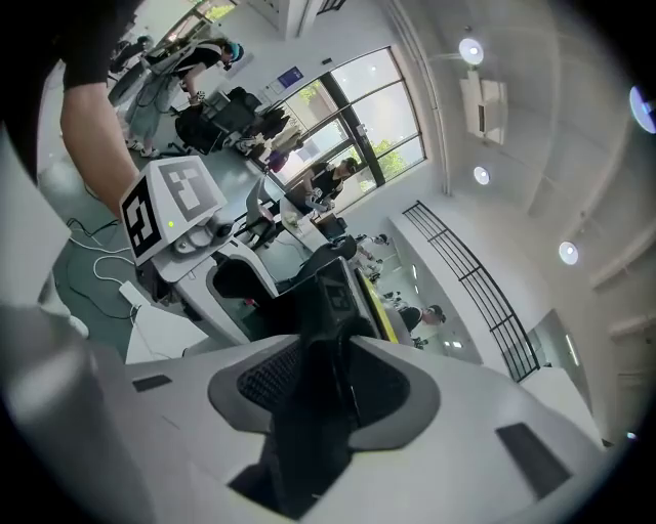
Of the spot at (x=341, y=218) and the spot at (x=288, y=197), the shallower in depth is the spot at (x=288, y=197).
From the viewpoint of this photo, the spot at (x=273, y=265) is 2.22 m away.
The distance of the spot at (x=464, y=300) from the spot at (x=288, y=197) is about 4.60 m.
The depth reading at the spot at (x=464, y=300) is 3.15 m.
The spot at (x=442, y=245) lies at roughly 4.12 m from the camera.
